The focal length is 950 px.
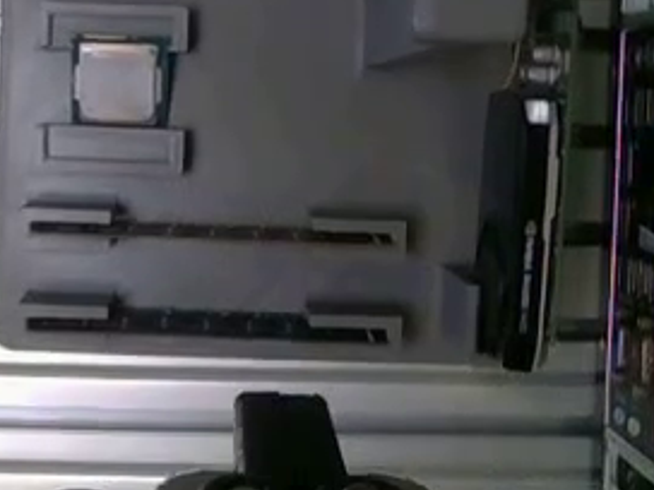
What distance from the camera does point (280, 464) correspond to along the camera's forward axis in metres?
0.135

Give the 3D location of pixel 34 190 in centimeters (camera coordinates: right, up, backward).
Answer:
(-11.3, 2.1, -35.9)

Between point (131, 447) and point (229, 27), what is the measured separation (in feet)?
0.568

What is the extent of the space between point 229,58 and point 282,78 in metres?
0.022

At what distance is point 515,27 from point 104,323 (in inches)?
7.61

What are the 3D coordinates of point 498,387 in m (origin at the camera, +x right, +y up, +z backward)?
(0.068, -0.057, -0.403)

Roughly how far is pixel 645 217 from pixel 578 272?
0.047 meters

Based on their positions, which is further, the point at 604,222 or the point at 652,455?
the point at 604,222

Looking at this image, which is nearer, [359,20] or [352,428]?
[359,20]

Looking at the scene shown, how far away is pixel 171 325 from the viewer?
1.224 ft

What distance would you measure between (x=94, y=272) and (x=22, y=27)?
99 millimetres

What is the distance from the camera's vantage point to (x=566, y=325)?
403 mm

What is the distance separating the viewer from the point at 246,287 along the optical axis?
376mm

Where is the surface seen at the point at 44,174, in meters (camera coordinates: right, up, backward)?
(-0.109, 0.027, -0.358)

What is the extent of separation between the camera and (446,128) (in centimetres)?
37.9

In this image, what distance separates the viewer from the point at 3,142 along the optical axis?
358mm

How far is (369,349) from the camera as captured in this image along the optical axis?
365 mm

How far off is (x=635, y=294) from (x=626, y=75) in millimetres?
83

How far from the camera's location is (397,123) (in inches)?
14.79

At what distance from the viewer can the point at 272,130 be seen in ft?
1.213

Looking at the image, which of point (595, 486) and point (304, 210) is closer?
point (304, 210)
